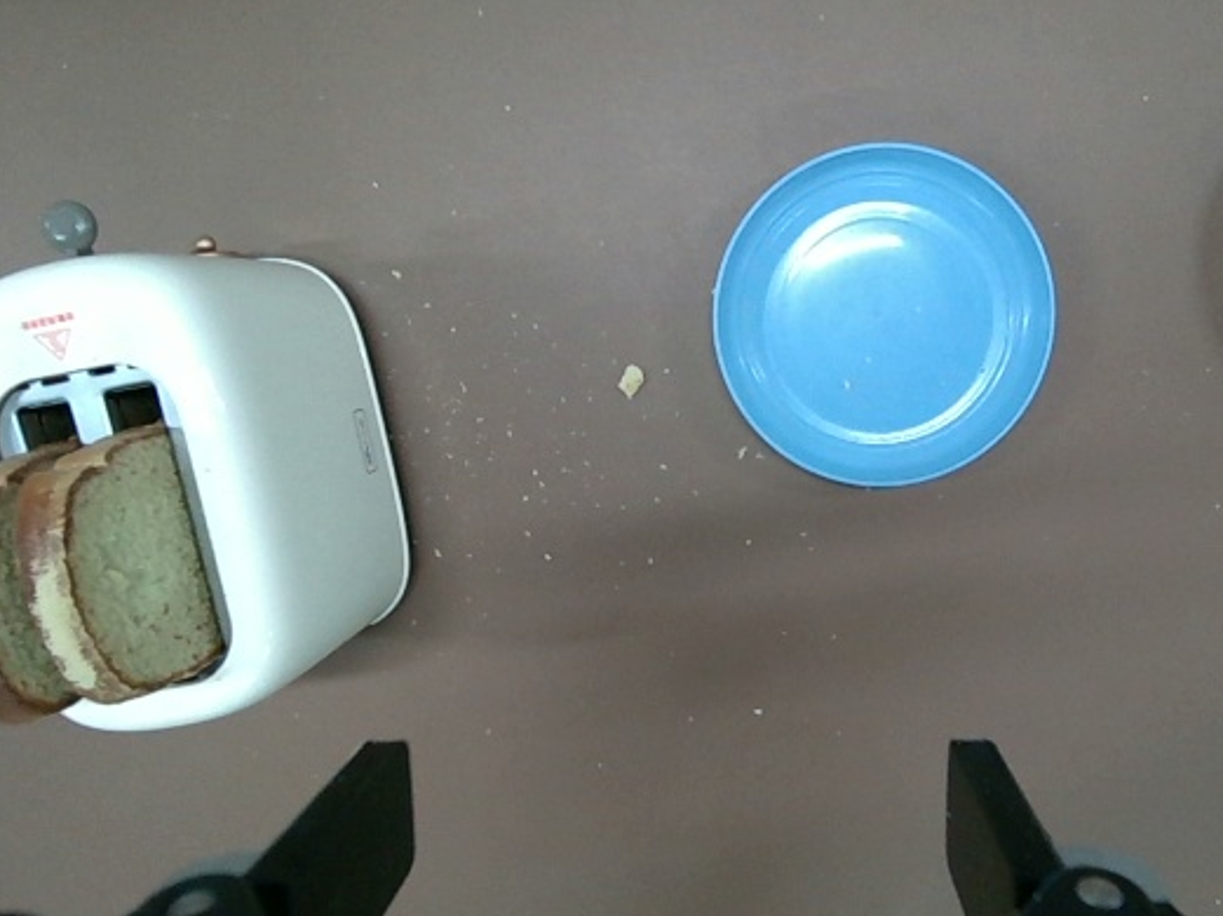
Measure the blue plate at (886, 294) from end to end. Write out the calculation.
Physical span ≈ 19.9 cm
Endpoints: (883, 144), (883, 485)
Span in pixels = 485 − 144 = 341 px
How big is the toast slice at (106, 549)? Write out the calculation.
Physical span ≈ 10.4 cm
Endpoints: (80, 449), (145, 692)
Span in pixels = √((145 − 80)² + (692 − 449)²) = 252 px
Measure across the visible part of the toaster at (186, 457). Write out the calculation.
Physical span ≈ 21.3 cm
Endpoints: (136, 255), (248, 704)
Span in pixels = √((248 − 136)² + (704 − 255)²) = 463 px
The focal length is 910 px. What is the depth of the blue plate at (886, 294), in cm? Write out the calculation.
Distance = focal length × physical span ÷ span in pixels = 910 × 19.9 ÷ 341 = 53.1 cm
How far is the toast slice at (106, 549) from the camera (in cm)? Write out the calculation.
Distance = focal length × physical span ÷ span in pixels = 910 × 10.4 ÷ 252 = 37.6 cm
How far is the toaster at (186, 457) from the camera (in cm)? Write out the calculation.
Distance = focal length × physical span ÷ span in pixels = 910 × 21.3 ÷ 463 = 41.9 cm
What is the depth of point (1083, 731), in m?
0.578
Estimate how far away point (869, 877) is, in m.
0.593
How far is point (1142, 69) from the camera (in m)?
0.531
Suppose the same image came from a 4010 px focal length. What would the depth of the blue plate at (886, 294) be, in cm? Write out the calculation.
Distance = focal length × physical span ÷ span in pixels = 4010 × 19.9 ÷ 341 = 234.0 cm
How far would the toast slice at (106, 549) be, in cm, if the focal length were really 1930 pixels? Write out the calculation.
Distance = focal length × physical span ÷ span in pixels = 1930 × 10.4 ÷ 252 = 79.7 cm
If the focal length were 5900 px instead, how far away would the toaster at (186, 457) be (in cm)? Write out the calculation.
Distance = focal length × physical span ÷ span in pixels = 5900 × 21.3 ÷ 463 = 271.4 cm
